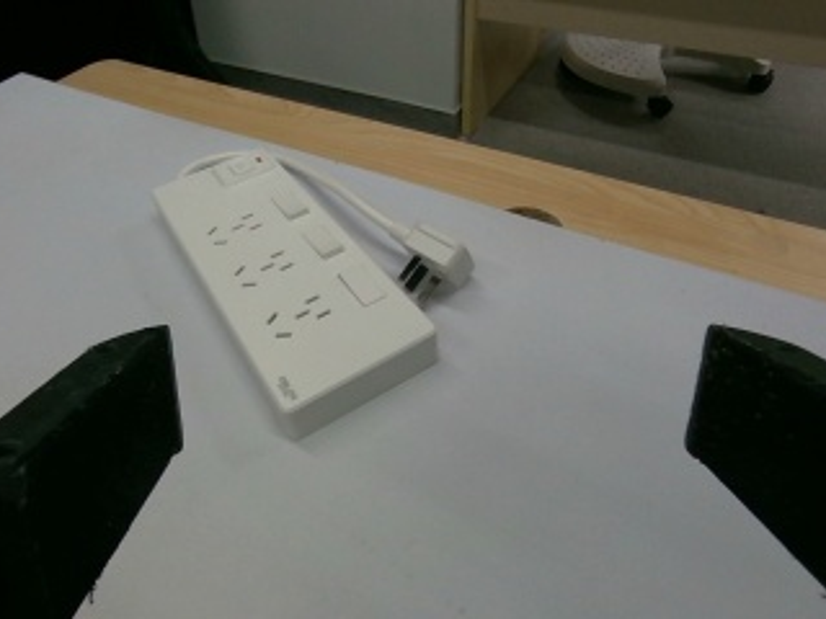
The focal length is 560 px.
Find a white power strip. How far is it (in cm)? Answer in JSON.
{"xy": [334, 334], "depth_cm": 27.9}
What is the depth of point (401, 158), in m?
0.465
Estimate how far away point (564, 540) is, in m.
0.228
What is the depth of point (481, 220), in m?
0.370
